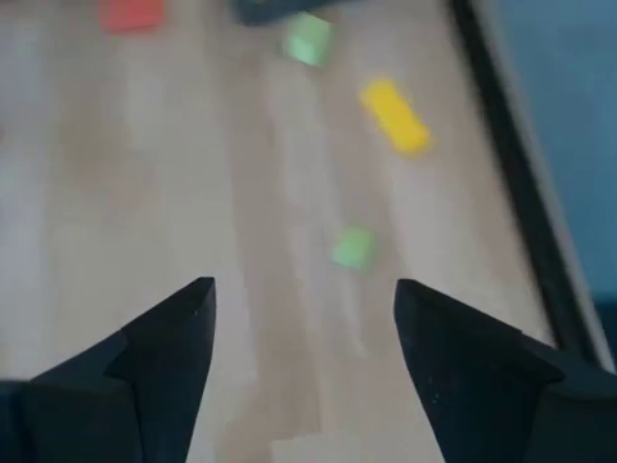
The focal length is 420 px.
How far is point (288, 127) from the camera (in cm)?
40.6
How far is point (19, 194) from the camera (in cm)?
42.7
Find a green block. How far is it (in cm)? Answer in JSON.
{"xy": [352, 247], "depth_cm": 36.3}
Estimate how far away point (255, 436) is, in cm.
34.9
